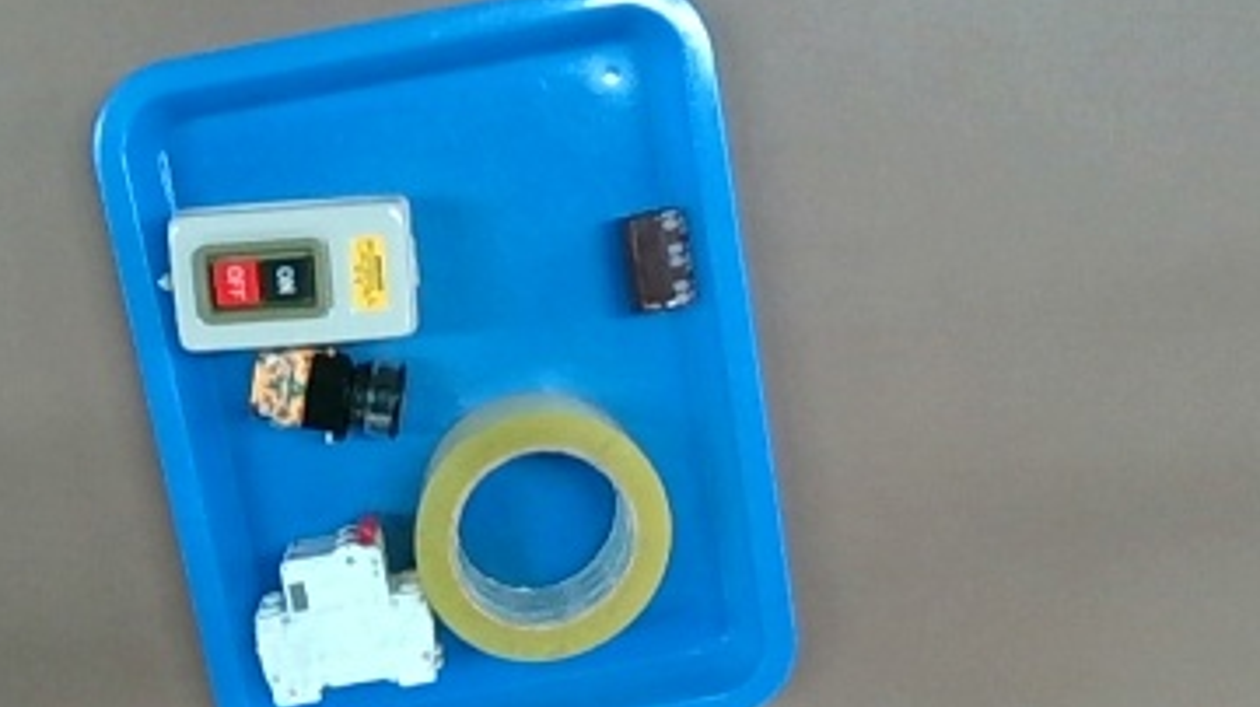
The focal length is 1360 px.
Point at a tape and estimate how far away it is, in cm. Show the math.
Location: (544, 533)
Edges: (544, 393), (544, 659)
Span in pixels = 659 − 393 = 266 px
Physical span ≈ 11.7 cm
Depth = focal length × physical span ÷ span in pixels = 1360 × 11.7 ÷ 266 = 59.8 cm
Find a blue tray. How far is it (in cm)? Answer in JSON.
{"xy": [516, 124], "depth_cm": 59.6}
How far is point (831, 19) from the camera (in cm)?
59.0
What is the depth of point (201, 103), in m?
0.581
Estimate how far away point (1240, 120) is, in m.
0.601
